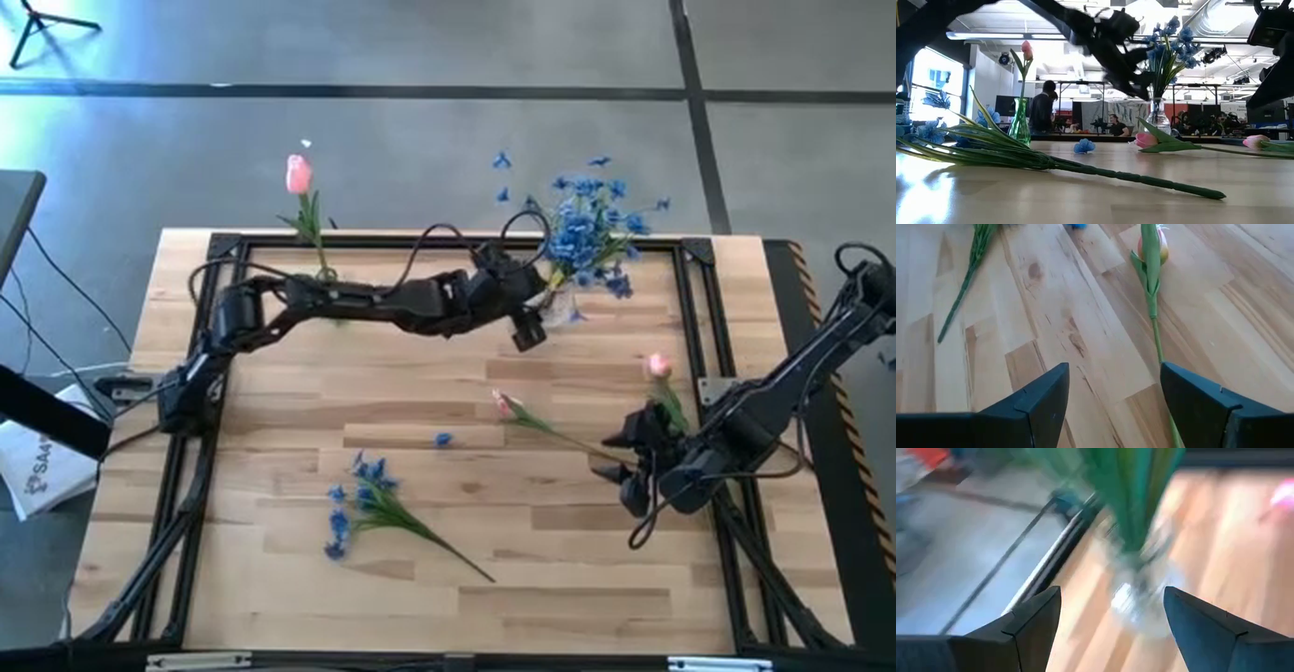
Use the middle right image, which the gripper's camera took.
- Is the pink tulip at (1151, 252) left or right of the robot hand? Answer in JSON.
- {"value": "right"}
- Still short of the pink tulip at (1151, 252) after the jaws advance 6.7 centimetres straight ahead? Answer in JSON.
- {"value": true}
